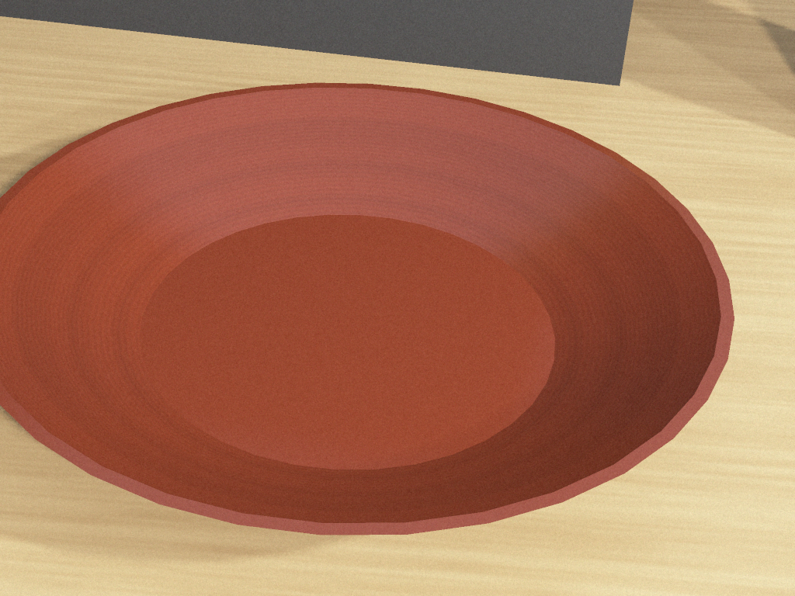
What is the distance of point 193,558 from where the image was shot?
26.6 cm

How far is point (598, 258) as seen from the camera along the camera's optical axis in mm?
338

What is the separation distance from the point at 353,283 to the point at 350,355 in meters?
0.029

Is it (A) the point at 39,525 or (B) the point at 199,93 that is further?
(B) the point at 199,93

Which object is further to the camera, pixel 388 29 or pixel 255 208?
pixel 388 29

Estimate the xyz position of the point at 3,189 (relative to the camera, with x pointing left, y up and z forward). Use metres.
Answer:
(0.110, 0.030, 0.373)

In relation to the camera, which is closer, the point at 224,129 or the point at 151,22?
the point at 224,129

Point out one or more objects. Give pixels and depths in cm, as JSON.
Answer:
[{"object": "plate", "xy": [353, 309], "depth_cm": 32.9}]

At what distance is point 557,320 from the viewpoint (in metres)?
0.329

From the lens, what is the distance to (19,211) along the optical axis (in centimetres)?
32.4

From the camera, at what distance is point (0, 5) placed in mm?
461

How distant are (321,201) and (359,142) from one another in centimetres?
2.2

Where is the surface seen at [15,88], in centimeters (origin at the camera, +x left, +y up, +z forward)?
(12.0, 6.6, 42.1)

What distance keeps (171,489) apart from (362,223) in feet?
0.419

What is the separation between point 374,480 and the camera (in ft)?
0.908

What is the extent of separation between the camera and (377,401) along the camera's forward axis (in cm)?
30.2

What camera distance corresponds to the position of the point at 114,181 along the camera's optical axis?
13.65 inches

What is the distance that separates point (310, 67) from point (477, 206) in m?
0.109
